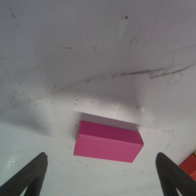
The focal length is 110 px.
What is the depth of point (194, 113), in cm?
10.5
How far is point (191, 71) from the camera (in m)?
0.09
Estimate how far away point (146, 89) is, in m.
0.09
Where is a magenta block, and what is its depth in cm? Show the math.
Location: (106, 144)
Endpoints: (76, 137), (140, 150)
Apparent size = sqrt((140 - 76)**2 + (150 - 137)**2) = 65 px
Physical size ~ 6.0 cm
Depth = focal length * physical size / apparent size = 110 * 6.0 / 65 = 10.2 cm
